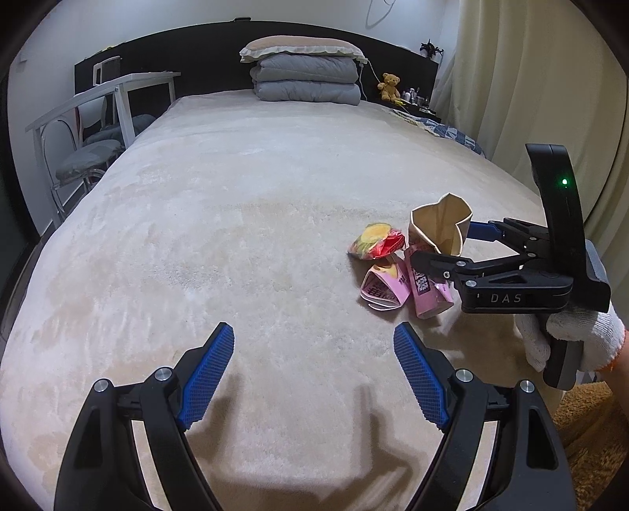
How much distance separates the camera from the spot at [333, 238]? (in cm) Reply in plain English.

Depth: 25.2 centimetres.

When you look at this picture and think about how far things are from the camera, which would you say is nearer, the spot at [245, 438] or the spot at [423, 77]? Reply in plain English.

The spot at [245, 438] sits closer.

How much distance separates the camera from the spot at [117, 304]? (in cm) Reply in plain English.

About 15.8 centimetres.

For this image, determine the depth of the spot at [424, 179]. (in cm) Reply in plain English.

Approximately 41.8 centimetres.

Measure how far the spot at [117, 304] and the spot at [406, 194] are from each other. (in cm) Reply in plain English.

Just about 39.7 centimetres.

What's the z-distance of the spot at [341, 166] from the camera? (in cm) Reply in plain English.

The camera is 39.6 centimetres from the spot at [341, 166].

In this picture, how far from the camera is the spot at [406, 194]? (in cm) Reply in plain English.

Looks like 35.3 centimetres.

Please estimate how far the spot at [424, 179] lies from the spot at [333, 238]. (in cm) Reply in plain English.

About 28.8 centimetres, straight-line.

